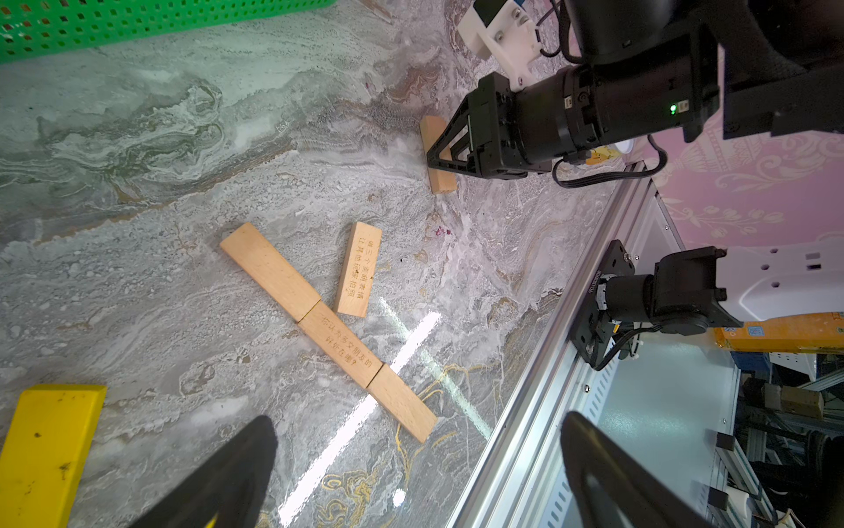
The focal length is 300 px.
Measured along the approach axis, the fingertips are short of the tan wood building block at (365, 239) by 175 millimetres.
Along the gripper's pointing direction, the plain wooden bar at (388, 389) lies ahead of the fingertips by 117 millimetres.
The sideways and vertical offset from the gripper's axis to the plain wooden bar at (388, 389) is 26 millimetres left and 119 millimetres down.
